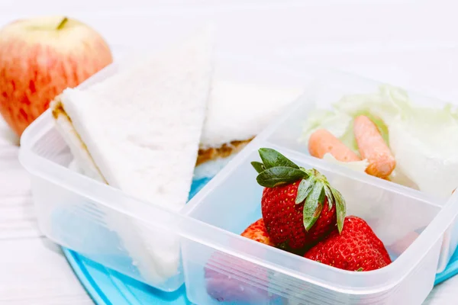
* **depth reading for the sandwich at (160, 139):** 57.7 cm
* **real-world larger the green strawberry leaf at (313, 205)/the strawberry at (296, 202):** the strawberry
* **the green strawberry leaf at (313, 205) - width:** 0.9 cm
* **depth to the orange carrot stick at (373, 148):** 57.6 cm
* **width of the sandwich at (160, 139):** 9.2 cm
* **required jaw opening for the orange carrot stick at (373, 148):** 1.6 cm
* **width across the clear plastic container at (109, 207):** 15.5 cm
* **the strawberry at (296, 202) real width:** 3.7 cm
